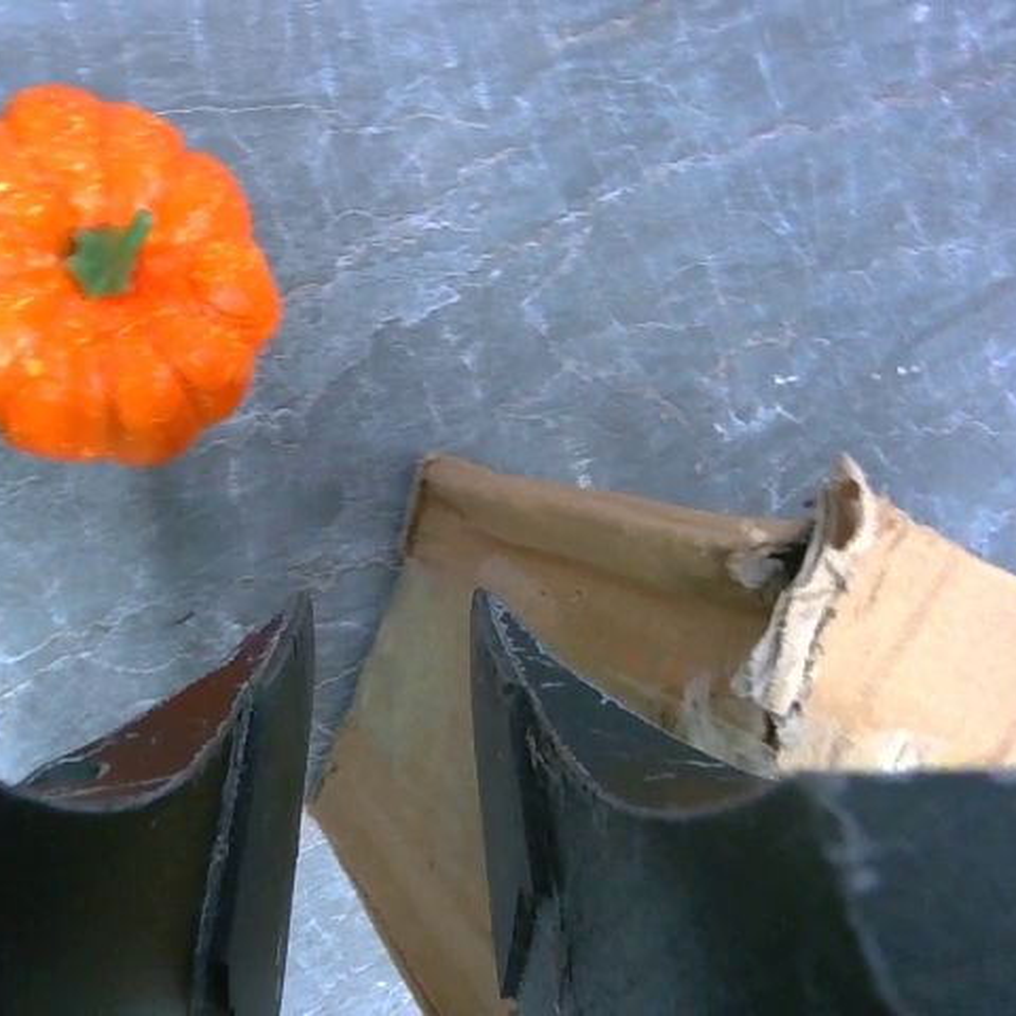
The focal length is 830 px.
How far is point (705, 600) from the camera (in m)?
0.131
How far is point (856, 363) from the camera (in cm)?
30.4
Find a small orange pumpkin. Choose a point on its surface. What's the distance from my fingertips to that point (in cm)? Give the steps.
Where the fingertips would meet: at (389, 618), depth ≈ 14.9 cm
Small orange pumpkin: at (73, 265), depth ≈ 15.8 cm
Ahead = object depth - fingertip depth = 15.8 - 14.9 = 0.9 cm
Right of the fingertips ≈ -6.1 cm
Down from the fingertips ≈ -6.6 cm
Distance = sqrt(ahead^2 + right^2 + down^2) = sqrt(0.9^2 + (-6.1)^2 + (-6.6)^2) = 9.0 cm
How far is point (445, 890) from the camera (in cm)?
16.7
